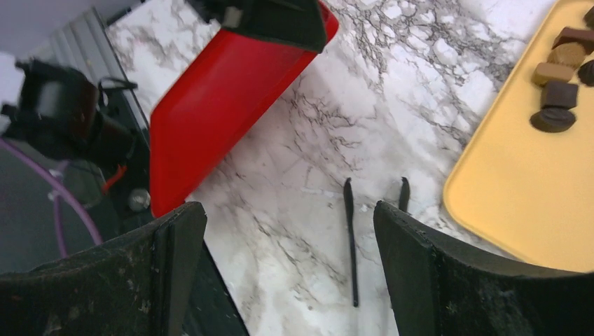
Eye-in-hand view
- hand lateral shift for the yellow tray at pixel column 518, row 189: 22.6 centimetres right
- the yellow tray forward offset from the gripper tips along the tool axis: 9.7 centimetres
